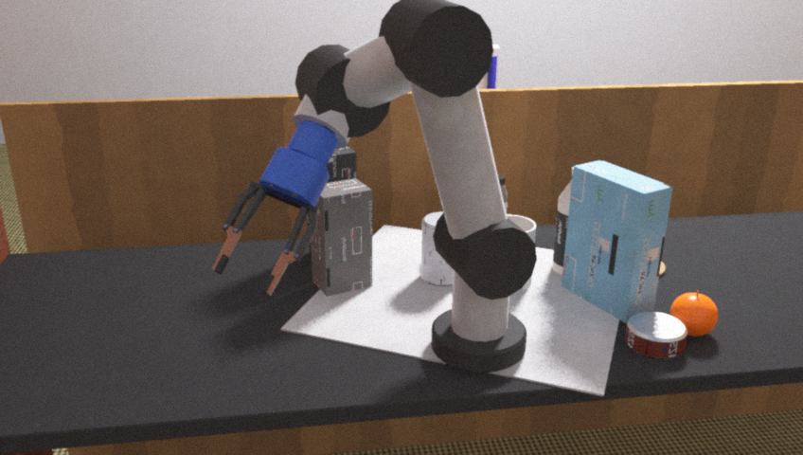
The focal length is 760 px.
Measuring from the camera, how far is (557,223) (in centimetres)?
133.1

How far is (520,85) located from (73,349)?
349.8cm

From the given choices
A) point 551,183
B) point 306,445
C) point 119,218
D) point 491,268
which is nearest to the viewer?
point 491,268

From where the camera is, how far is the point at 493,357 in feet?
3.447

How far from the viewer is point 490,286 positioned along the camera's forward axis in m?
1.017

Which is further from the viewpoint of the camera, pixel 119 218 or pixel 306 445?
pixel 306 445

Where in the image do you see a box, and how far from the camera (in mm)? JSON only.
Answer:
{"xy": [343, 238], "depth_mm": 1239}

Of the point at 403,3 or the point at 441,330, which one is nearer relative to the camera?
the point at 403,3

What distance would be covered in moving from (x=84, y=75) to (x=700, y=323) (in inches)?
150.55

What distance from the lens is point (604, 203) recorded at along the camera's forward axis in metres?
1.178

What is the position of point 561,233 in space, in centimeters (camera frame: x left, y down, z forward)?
(-27.6, 1.1, 132.3)

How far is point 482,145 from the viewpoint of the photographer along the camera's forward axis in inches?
37.74

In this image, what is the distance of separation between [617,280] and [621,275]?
12 mm

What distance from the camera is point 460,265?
1.008 meters

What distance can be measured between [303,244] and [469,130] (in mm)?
251

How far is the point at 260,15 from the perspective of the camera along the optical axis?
4.060m

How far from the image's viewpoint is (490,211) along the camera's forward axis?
0.995 m

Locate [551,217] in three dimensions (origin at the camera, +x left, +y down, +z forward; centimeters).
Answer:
(-34.0, -2.3, 173.0)
